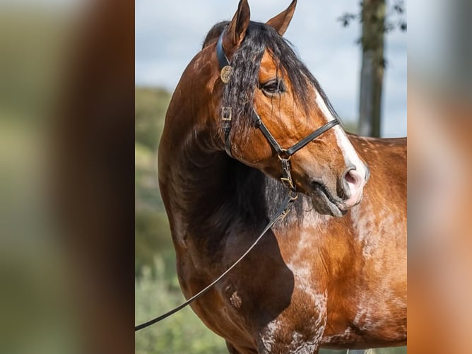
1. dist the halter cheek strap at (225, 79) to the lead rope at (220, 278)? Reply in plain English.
0.56 metres or so.
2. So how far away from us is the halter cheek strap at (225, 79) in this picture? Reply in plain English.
Estimated at 2.53 metres.
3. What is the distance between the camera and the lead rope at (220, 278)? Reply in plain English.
Close to 2.45 metres.
